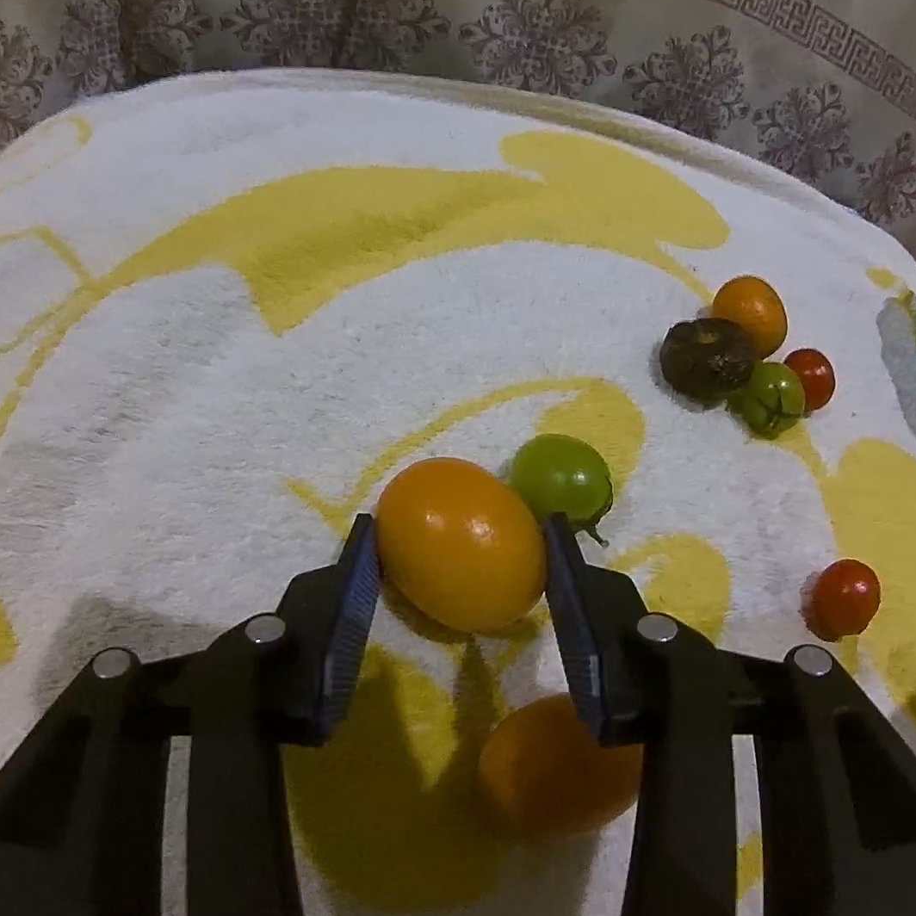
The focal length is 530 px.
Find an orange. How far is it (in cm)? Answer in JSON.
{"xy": [459, 541], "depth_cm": 10.6}
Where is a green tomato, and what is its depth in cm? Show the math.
Position in the image: (554, 471)
Opposite edges: (511, 461), (612, 500)
Span in pixels = √((612 - 511)² + (500 - 461)²) = 108 px
Real span ≈ 3.0 cm
Depth = focal length · real span / span in pixels = 530 · 3.0 / 108 = 14.7 cm
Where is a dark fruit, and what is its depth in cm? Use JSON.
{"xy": [708, 358], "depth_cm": 18.6}
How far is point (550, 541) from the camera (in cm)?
11.2
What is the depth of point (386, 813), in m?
0.09
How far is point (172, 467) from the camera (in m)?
0.13
